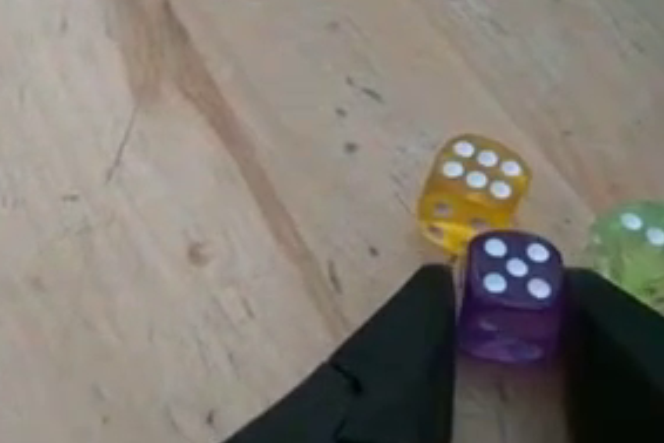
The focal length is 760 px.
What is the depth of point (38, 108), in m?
0.12
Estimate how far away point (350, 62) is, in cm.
13.7
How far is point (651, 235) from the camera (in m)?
0.11
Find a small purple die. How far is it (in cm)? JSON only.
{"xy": [512, 301], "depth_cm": 9.3}
